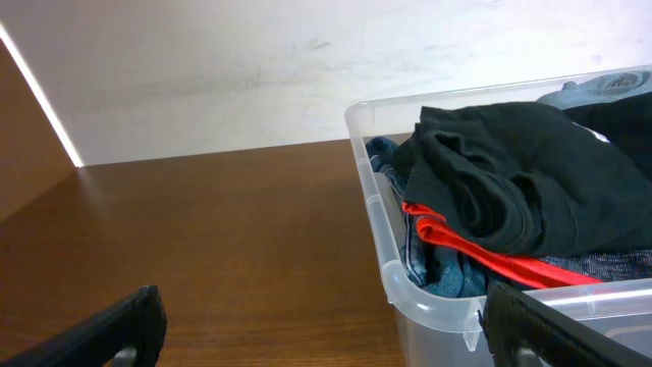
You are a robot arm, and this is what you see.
Q: Give the horizontal offset in the image from the fingertips to the black garment at [537, 190]. Reply in plain English.
A: From here, 12.2 cm to the right.
Q: I need the distance between the fingertips and the blue garment at [444, 273]. Reply in plain English.
A: About 12.7 cm.
Q: How much further along its pointing direction must the tool tip go to reach the level of the black garment at [537, 190]? Reply in plain English.
A: 9.8 cm in the pointing direction.
